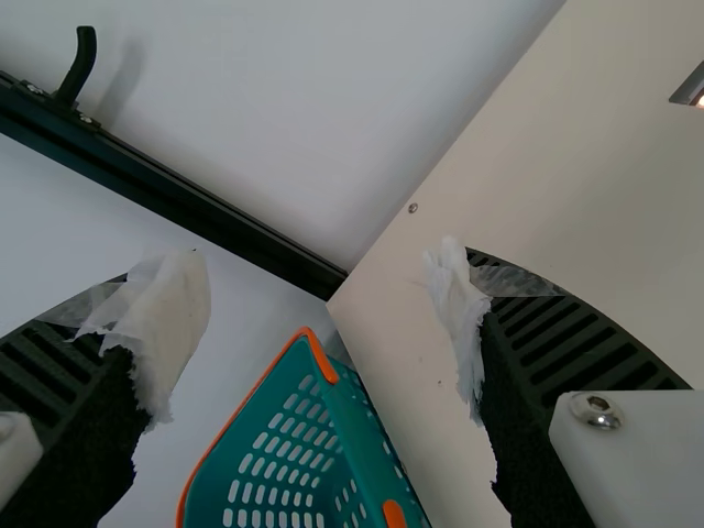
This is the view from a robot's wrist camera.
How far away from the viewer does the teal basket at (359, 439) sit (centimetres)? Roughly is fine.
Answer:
I'd say 35 centimetres.
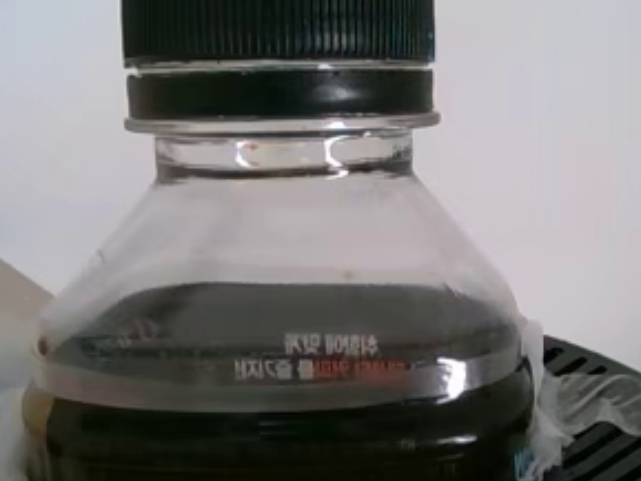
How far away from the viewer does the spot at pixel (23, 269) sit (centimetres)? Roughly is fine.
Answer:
I'd say 92 centimetres.
